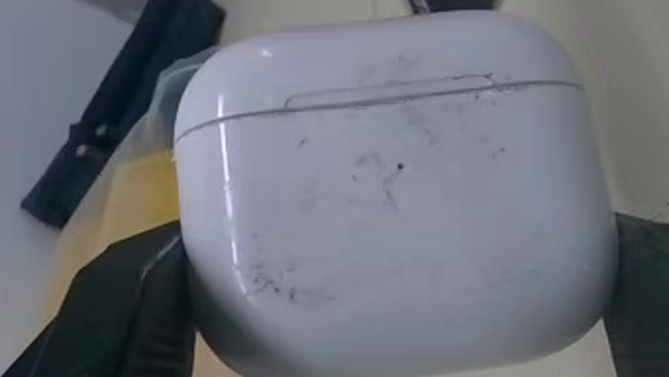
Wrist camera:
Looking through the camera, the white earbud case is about 87mm away.
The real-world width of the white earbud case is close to 51mm.
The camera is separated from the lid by 94mm.
